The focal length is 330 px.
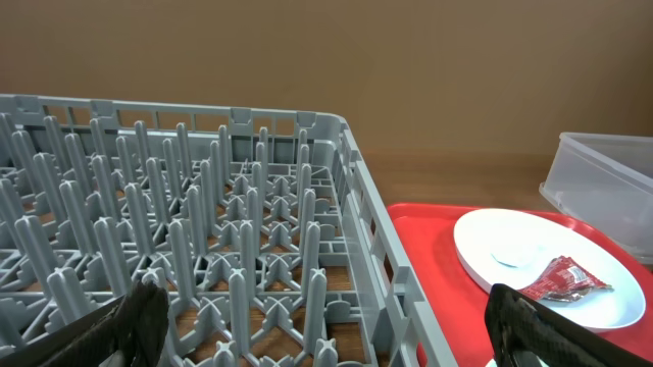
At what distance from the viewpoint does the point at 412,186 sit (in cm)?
52.9

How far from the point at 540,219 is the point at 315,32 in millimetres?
433

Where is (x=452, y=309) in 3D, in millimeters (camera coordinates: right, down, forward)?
(120, 120, 315)

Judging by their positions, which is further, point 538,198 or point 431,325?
point 538,198

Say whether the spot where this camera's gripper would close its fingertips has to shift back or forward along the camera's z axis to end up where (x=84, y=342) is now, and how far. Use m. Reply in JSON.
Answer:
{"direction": "back", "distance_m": 0.031}

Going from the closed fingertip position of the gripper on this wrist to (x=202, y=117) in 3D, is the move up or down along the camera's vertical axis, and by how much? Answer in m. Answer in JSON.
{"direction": "up", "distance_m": 0.132}

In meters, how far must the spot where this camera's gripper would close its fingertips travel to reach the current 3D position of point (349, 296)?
0.219

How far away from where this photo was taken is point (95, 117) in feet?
1.437

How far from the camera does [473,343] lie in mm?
285

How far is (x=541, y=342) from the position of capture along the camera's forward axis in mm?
71

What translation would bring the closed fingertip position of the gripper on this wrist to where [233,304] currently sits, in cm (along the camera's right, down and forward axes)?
(-6.0, 4.5, 12.0)

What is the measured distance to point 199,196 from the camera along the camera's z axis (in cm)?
29.3

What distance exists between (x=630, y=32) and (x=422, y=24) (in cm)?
39.6

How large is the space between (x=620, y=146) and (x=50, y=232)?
786mm

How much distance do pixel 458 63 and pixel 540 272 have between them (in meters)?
0.387

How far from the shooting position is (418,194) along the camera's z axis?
1.667 ft

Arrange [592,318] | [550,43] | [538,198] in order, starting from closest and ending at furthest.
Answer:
[592,318] < [538,198] < [550,43]

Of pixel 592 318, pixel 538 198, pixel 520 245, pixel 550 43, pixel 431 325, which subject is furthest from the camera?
pixel 550 43

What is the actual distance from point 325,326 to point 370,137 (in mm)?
441

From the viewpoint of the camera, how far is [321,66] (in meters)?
0.565

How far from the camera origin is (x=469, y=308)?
1.044 ft

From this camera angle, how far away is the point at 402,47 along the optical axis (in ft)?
1.851

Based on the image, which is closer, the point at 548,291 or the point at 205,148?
the point at 548,291

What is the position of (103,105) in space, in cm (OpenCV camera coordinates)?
(-29.8, -10.5, 43.6)

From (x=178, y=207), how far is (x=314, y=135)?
0.706 ft

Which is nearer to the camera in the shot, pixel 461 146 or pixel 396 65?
pixel 396 65

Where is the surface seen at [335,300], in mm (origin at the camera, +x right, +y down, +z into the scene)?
(7, 105, 300)
